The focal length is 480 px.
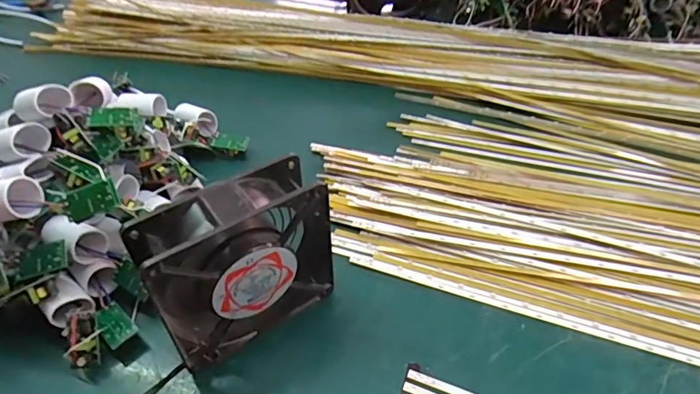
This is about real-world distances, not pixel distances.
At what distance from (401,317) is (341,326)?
4.5 centimetres

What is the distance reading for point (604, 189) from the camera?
1.463ft

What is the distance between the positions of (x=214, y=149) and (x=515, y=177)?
301 millimetres

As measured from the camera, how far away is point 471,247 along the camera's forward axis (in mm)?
404

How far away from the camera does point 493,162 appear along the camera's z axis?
0.472 m

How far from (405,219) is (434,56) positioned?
0.912 ft

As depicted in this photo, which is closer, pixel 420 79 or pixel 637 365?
pixel 637 365

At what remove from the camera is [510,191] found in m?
0.442

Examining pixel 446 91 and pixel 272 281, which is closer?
pixel 272 281

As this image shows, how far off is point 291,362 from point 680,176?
1.353ft

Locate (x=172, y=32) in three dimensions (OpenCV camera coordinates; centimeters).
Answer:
(-24.3, -22.4, 66.1)

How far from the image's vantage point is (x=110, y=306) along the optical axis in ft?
1.182

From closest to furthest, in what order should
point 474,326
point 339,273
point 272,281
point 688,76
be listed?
point 272,281, point 474,326, point 339,273, point 688,76

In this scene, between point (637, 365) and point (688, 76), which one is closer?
point (637, 365)

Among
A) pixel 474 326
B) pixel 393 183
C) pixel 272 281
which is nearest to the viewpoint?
pixel 272 281

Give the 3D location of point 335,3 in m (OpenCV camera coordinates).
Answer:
(-0.024, -0.310, 0.774)

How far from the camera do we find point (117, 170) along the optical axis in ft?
1.426

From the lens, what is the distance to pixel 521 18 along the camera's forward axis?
0.715 meters

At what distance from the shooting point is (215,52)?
647mm

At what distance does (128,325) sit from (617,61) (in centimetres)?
60.0

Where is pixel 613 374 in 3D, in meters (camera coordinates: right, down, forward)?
(0.181, 0.122, 0.332)

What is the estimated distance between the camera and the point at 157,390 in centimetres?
32.9

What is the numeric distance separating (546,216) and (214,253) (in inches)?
11.18
